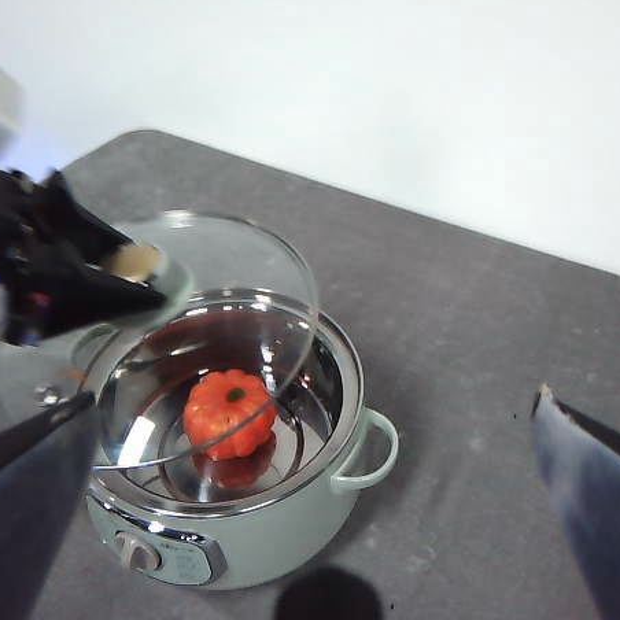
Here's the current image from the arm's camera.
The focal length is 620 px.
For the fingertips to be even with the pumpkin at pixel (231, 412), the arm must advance 34.6 cm.
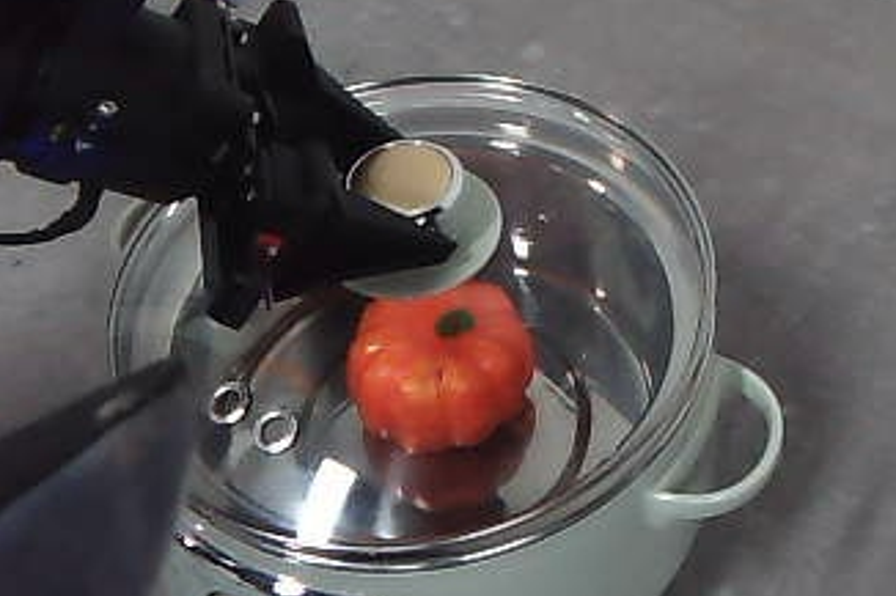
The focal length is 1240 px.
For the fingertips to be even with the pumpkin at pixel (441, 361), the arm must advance 34.5 cm.
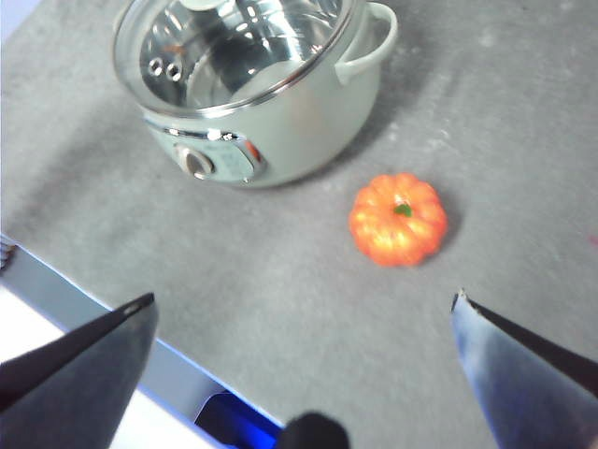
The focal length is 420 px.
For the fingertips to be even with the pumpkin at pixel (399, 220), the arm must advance 21.2 cm.
